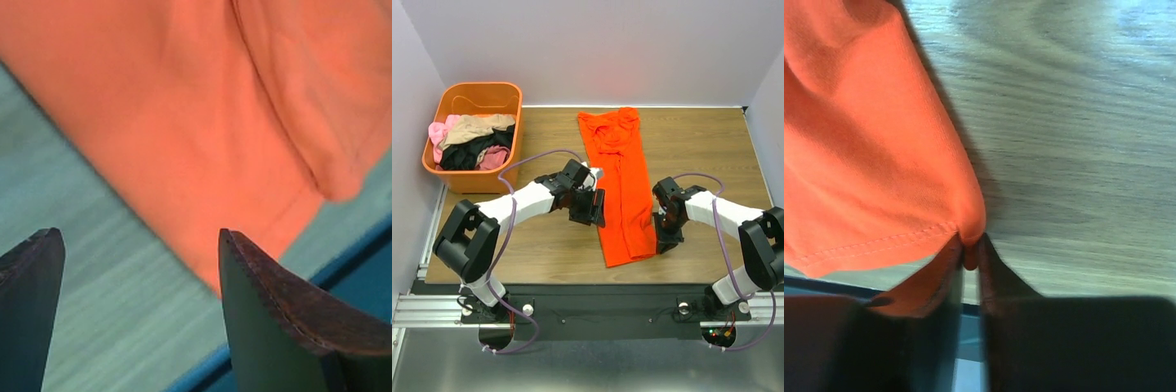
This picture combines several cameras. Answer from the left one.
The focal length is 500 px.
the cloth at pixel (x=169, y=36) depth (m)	0.188
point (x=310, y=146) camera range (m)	0.240
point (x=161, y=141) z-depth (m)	0.208
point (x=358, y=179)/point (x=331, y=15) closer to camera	point (x=331, y=15)
